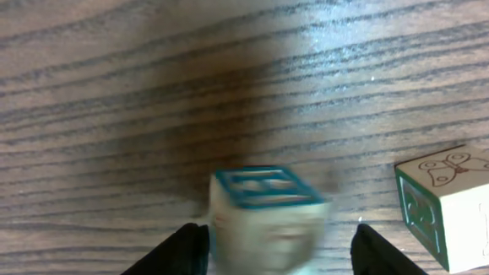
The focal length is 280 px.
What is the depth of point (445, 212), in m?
0.084
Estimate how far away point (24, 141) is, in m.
0.103
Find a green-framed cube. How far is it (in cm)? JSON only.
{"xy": [460, 204], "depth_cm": 8.3}
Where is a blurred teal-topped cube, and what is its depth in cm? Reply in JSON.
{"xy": [269, 218], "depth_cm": 8.5}
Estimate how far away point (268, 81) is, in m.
0.100
